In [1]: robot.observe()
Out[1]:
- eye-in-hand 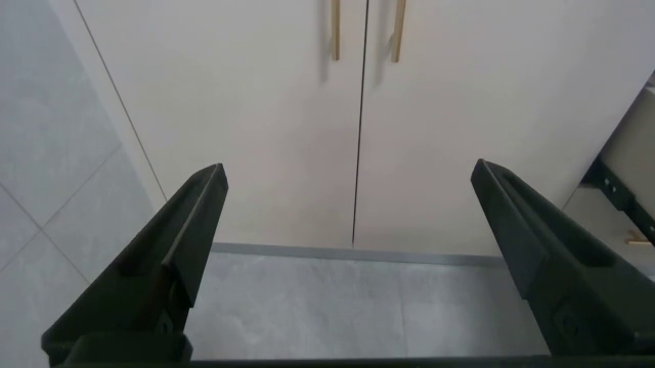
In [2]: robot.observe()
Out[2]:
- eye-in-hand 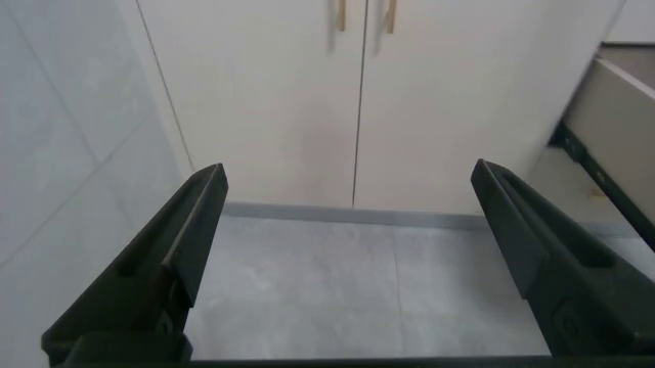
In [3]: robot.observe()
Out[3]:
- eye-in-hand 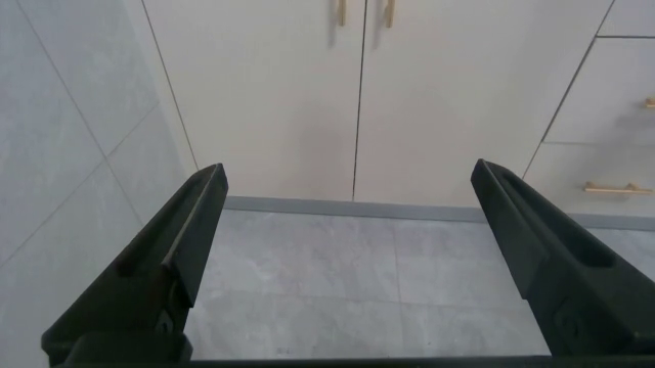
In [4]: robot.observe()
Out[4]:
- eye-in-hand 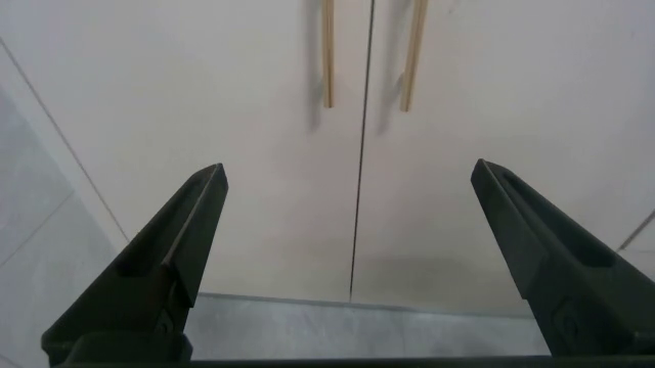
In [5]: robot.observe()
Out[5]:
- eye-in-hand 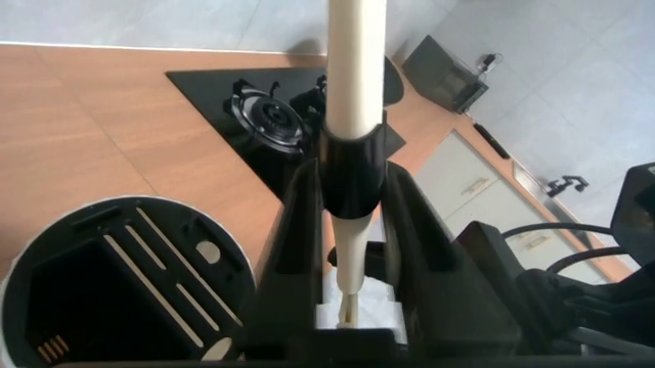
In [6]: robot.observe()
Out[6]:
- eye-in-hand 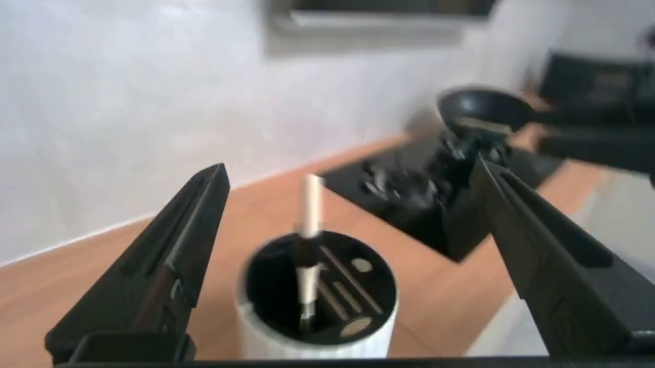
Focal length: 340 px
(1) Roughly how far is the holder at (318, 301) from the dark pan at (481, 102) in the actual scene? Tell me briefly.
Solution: They're about 102.3 centimetres apart.
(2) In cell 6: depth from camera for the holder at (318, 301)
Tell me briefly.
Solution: 26.7 centimetres, roughly.
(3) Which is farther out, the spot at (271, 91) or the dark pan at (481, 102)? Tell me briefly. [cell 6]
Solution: That's the dark pan at (481, 102).
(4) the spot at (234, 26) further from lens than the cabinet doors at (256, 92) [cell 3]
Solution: No.
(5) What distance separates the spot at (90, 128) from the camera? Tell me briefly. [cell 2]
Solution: Maybe 52.9 centimetres.
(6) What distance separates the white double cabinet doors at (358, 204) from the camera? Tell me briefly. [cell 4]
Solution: Somewhere near 46.7 centimetres.
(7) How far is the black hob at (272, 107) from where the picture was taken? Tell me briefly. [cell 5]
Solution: That's 75.5 centimetres.
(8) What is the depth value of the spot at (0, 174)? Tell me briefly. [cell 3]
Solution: Roughly 39.6 centimetres.
